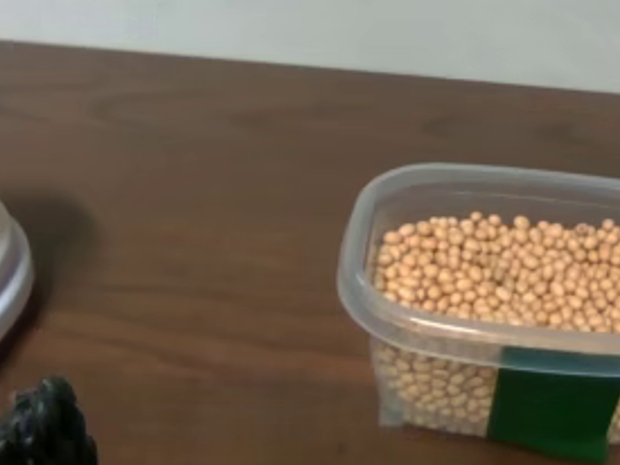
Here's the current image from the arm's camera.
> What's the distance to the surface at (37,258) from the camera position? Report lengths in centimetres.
41 centimetres
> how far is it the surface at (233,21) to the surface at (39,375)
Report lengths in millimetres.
351 millimetres
